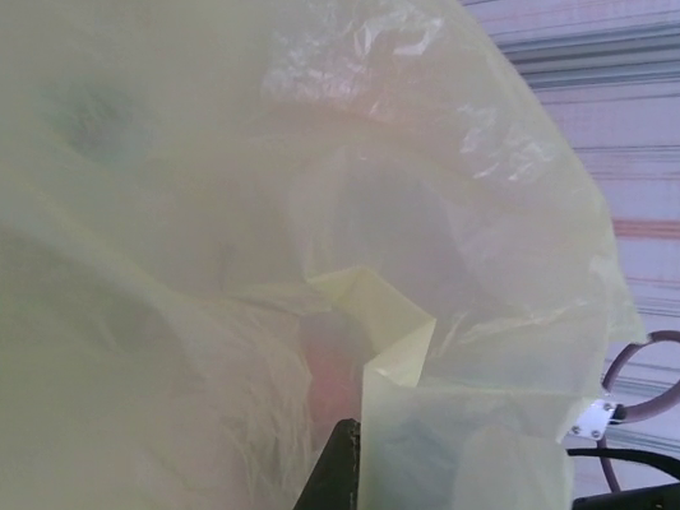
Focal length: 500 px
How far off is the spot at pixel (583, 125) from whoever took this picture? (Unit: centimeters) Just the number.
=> 74.0
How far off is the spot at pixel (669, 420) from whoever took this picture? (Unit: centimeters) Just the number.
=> 65.9
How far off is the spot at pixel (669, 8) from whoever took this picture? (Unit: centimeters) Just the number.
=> 62.3
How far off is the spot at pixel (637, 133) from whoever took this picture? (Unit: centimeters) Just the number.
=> 70.5
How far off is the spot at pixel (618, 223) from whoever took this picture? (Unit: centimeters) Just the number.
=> 70.9
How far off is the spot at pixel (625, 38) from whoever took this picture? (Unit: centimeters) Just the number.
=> 68.9
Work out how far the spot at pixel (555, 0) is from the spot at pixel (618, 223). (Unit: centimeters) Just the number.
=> 31.8
